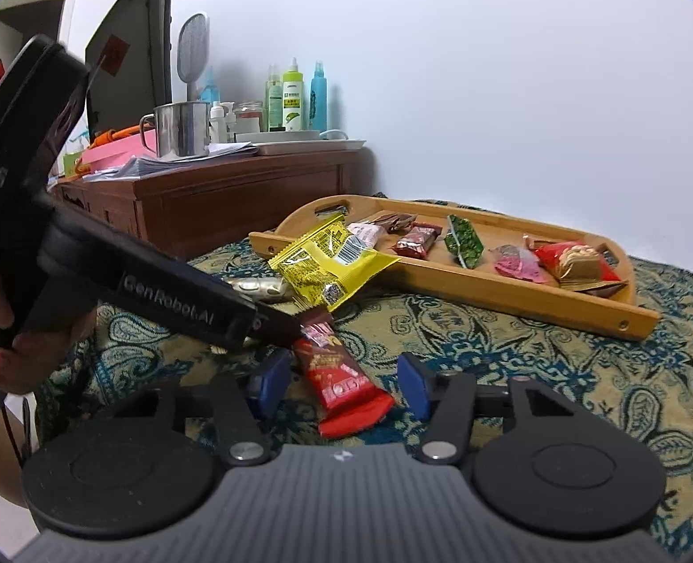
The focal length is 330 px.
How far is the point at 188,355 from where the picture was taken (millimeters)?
Roughly 193 mm.

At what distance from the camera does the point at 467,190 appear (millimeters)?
Depth: 623 mm.

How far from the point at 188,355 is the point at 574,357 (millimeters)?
Somewhere around 250 mm.

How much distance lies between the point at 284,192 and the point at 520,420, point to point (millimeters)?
529 mm or so.

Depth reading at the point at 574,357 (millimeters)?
Around 172 mm.

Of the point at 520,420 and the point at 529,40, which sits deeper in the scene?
The point at 529,40 is deeper.

